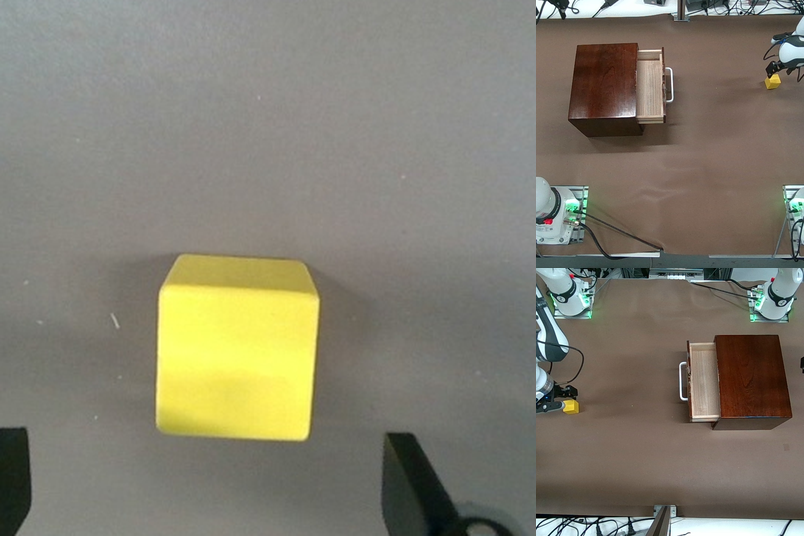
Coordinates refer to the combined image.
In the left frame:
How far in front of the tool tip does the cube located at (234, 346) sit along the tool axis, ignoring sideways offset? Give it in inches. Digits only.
1.0
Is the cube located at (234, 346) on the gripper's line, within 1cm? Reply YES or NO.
NO.
